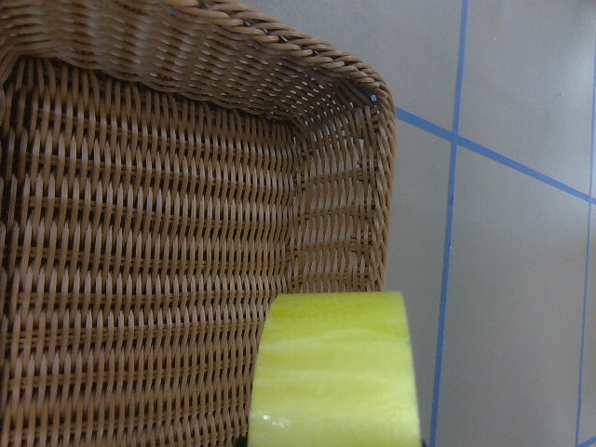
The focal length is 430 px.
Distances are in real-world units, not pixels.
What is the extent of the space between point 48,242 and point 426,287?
330 mm

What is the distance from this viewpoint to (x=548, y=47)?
23.37 inches

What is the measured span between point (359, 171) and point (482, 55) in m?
0.31

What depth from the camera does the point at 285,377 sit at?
13.1 cm

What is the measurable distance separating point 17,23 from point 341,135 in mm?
183

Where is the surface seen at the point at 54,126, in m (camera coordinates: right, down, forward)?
(-0.117, -0.048, 0.207)

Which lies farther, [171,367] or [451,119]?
[451,119]

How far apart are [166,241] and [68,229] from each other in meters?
0.05

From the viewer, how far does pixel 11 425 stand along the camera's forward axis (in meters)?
0.20

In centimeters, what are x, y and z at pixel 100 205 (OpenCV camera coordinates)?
(-10.0, -1.0, 21.9)

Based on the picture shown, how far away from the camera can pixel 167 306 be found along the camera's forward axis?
0.24 meters

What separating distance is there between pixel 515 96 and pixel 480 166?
0.12 metres

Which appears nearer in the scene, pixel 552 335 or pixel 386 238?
pixel 386 238

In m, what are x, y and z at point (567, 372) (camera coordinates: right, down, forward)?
(0.396, 0.216, 0.633)

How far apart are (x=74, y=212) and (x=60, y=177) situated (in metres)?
0.02

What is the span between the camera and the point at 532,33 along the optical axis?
56.4cm

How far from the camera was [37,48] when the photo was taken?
19.8cm

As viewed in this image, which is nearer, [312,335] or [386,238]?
[312,335]

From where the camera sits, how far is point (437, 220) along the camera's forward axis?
1.421 feet

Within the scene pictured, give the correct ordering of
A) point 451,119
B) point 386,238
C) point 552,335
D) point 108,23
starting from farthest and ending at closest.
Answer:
point 552,335, point 451,119, point 386,238, point 108,23

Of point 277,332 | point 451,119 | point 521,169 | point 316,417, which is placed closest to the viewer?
point 316,417

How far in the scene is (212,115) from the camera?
26.0 cm

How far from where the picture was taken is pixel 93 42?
7.97 inches
